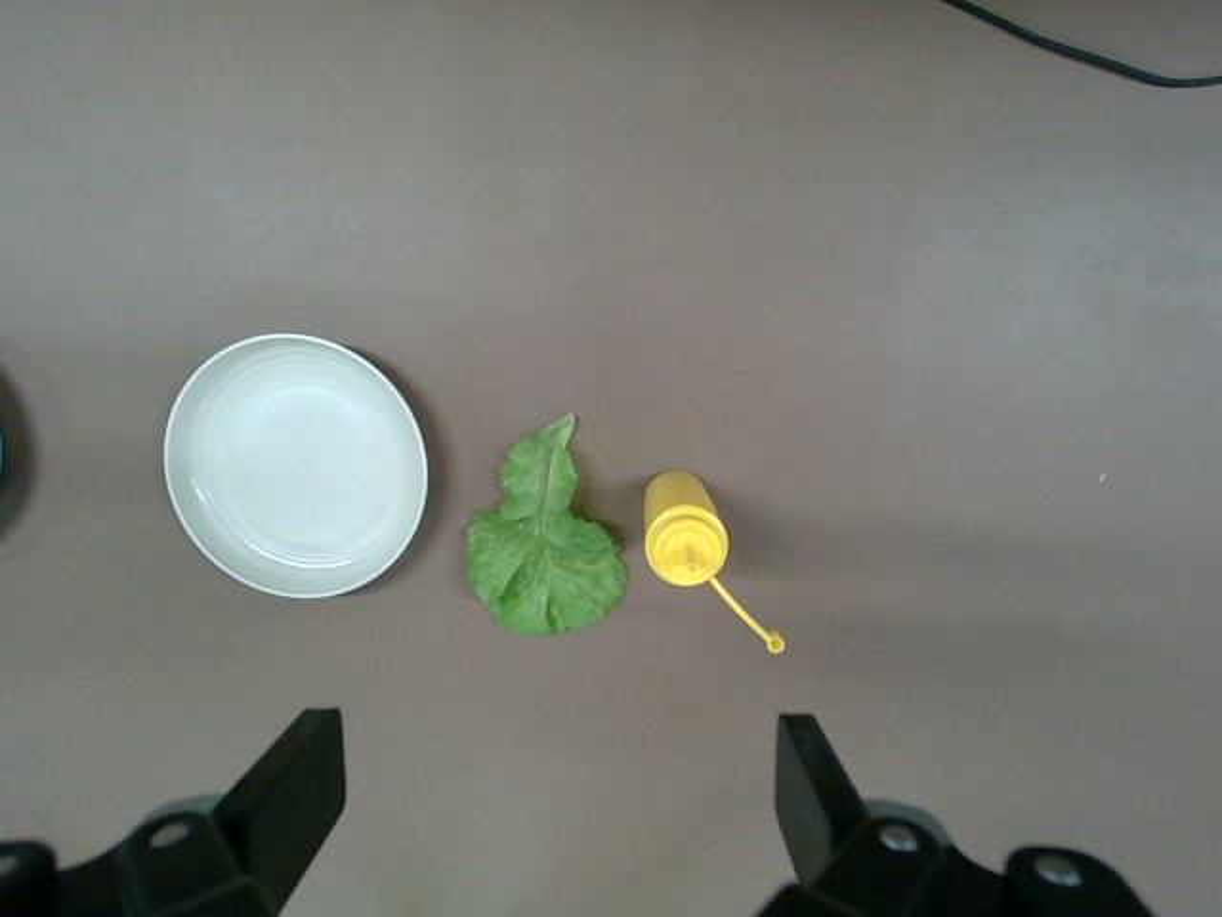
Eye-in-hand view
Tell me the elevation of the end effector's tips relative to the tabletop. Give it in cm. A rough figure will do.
The tips are 40 cm up.
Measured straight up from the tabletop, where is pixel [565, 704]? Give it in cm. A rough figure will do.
It's 0 cm up.
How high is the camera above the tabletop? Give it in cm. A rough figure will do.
The camera is at 55 cm.
